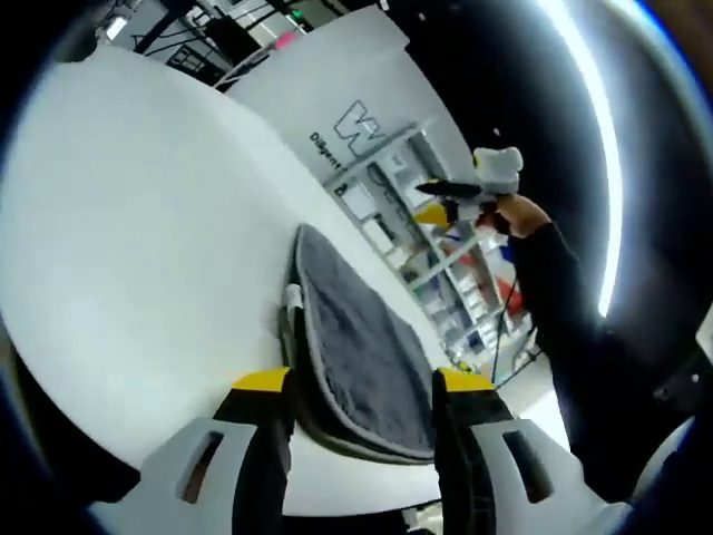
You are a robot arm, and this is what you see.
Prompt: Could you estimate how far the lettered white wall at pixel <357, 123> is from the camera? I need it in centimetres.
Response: 239.6 centimetres.

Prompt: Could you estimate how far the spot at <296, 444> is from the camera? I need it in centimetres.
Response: 9.0 centimetres.

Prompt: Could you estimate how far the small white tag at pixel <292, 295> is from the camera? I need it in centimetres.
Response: 15.2 centimetres.

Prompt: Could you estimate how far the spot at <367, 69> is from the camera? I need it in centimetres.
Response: 206.1 centimetres.

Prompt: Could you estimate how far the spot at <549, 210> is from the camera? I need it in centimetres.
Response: 218.2 centimetres.

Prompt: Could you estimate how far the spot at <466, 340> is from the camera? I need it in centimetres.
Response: 388.3 centimetres.

